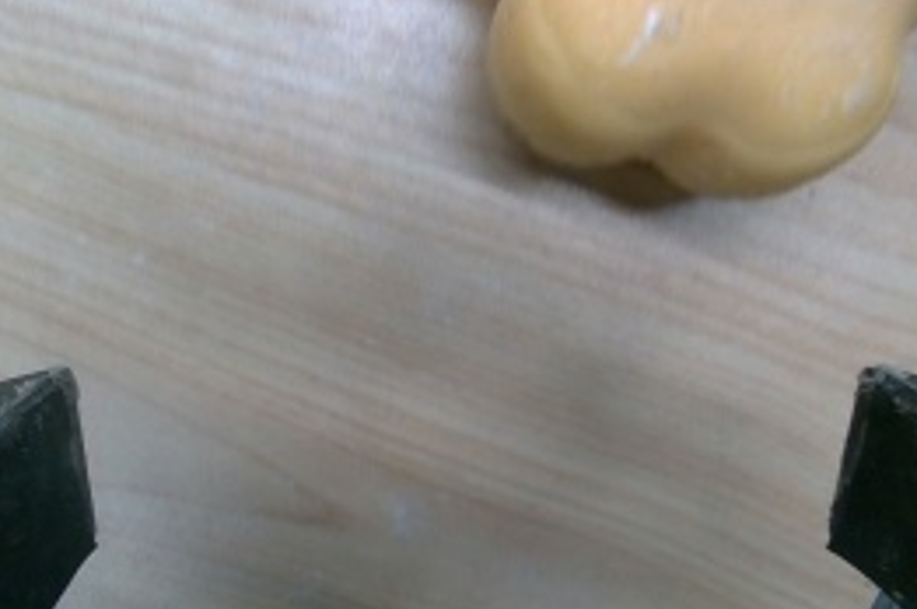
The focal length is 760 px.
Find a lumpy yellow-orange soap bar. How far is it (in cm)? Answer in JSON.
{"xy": [729, 57], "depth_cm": 8.7}
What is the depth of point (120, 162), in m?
0.117
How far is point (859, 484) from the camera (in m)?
0.085
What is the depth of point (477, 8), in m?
0.115
